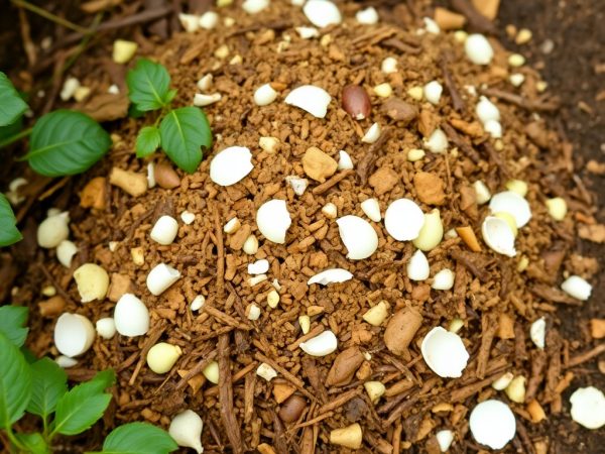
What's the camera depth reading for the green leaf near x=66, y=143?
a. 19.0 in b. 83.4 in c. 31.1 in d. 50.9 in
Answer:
c
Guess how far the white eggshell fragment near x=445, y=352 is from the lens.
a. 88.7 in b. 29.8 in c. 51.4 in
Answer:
b
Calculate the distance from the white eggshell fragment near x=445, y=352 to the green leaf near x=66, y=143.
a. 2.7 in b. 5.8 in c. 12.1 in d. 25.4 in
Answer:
c
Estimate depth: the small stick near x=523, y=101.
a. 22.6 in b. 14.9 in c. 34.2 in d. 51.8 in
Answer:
c
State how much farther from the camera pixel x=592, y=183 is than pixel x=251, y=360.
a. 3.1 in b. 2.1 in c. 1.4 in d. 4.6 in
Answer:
d
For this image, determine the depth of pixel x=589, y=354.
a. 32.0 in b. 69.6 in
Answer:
a
